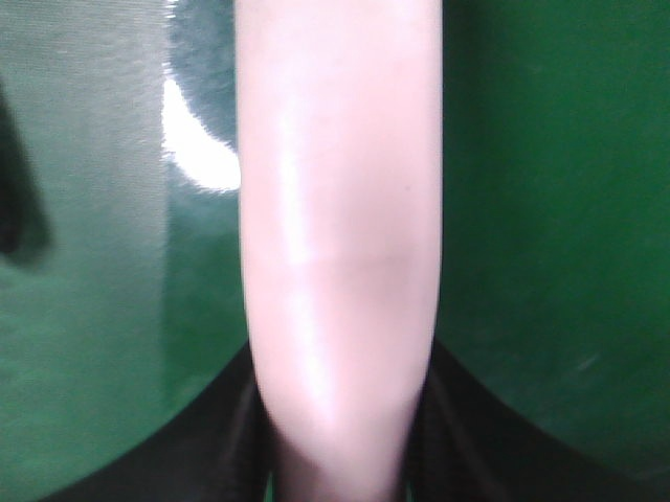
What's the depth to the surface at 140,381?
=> ~221 millimetres
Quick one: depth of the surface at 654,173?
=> ~201 millimetres
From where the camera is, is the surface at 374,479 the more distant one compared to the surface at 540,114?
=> no
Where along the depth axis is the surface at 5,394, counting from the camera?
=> ~224 millimetres
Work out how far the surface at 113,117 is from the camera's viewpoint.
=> ~207 millimetres
